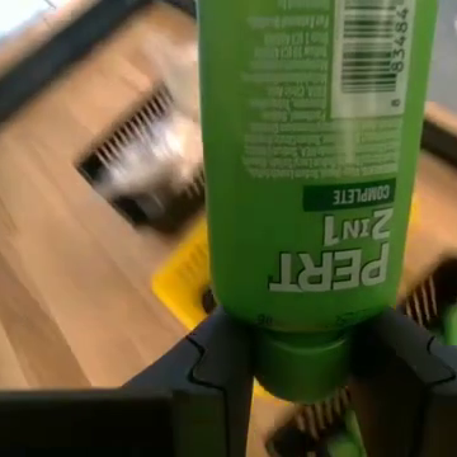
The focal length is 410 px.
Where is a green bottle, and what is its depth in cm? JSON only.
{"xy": [316, 165], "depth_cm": 6.9}
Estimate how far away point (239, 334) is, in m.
0.076
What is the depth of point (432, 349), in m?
0.069
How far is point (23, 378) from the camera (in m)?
0.336
